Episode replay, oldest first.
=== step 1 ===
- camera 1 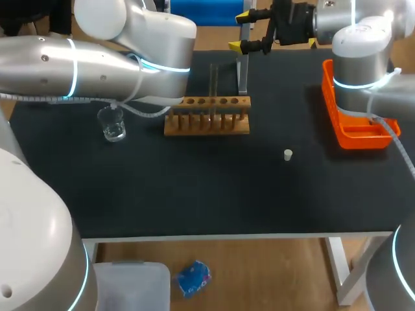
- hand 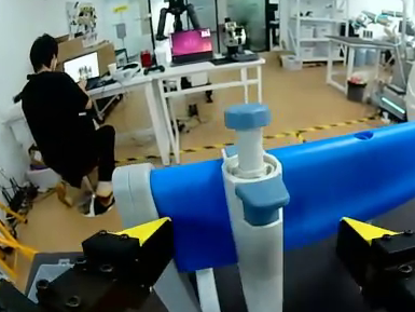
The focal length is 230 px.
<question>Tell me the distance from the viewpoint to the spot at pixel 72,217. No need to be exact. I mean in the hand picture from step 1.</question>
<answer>61 inches, roughly.</answer>
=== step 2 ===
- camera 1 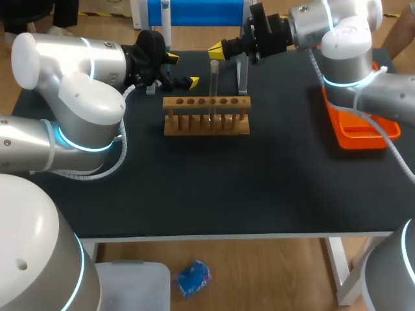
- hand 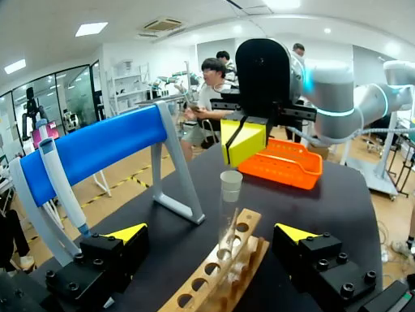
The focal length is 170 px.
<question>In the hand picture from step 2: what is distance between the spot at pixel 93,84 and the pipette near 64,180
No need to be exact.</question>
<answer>About 239 inches apart.</answer>
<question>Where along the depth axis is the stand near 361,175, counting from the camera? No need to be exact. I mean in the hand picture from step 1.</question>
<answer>The depth is 5 inches.</answer>
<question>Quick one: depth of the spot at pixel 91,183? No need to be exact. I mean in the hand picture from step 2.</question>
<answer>I'd say 77 inches.</answer>
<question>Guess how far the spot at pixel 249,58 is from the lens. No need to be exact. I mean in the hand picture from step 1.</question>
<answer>Estimated at 61 inches.</answer>
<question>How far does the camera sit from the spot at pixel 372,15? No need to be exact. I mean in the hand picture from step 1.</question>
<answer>I'd say 70 inches.</answer>
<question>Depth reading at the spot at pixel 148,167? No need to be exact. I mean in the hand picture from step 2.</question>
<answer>Approximately 90 inches.</answer>
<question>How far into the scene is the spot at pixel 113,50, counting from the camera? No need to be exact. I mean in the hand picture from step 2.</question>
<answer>The spot at pixel 113,50 sits about 141 inches away.</answer>
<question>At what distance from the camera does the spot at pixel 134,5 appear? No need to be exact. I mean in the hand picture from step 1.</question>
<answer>Its depth is about 173 inches.</answer>
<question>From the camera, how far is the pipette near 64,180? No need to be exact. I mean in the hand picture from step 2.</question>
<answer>Somewhere near 6 inches.</answer>
